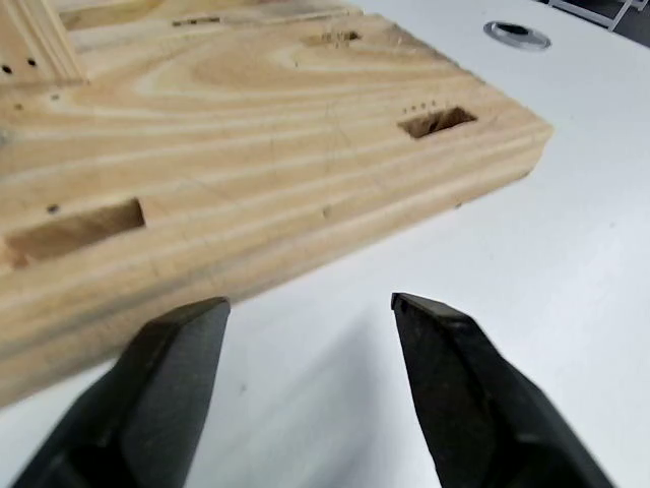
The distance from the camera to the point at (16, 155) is five inches.
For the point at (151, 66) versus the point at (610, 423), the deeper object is the point at (151, 66).
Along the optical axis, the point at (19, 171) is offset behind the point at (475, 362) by two inches.
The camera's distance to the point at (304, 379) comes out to four inches.
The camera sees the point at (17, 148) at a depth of five inches.
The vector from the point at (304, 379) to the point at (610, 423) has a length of four inches.
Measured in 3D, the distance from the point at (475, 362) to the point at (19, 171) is six inches.
